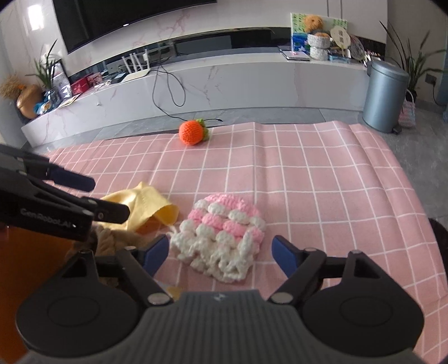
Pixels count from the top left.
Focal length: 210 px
Suppose a leash fixed at the camera lets a toy go as far as the marble TV console at most. Could the toy get to the orange crocheted fruit at pixel <192, 133>?
=> yes
If the true camera distance of the marble TV console were mistakenly recorded as the distance of the orange crocheted fruit at pixel <192, 133>, would the recorded value for the orange crocheted fruit at pixel <192, 133> be too low or too high?
=> too high
To retreat from the pink checked cloth at pixel <330, 187>, should a gripper at the image's centre head right or left in the picture?
=> left
